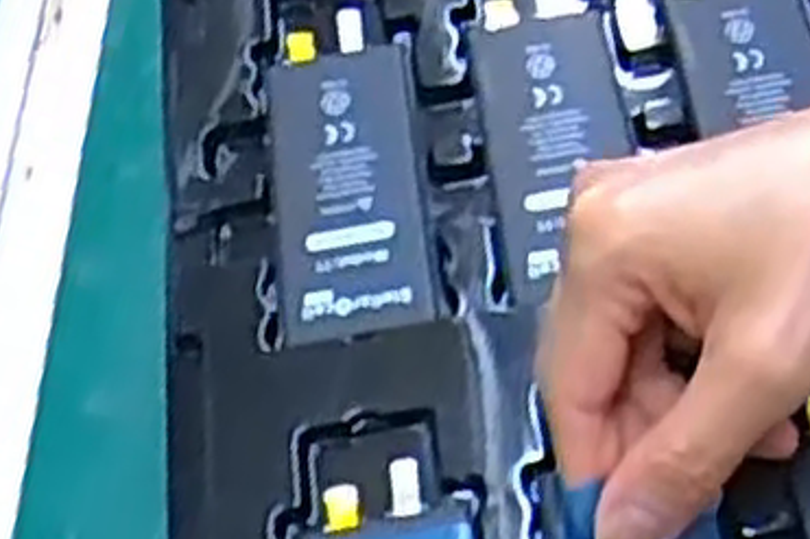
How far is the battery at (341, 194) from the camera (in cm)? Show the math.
Opposite edges: (324, 56), (358, 336)
Actual size ~ 8.4 cm
Size in the image = sqrt((358 - 324)**2 + (336 - 56)**2) = 282 px
Focal length ~ 1450 px
Depth = focal length * actual size / size in the image = 1450 * 8.4 / 282 = 43.2 cm
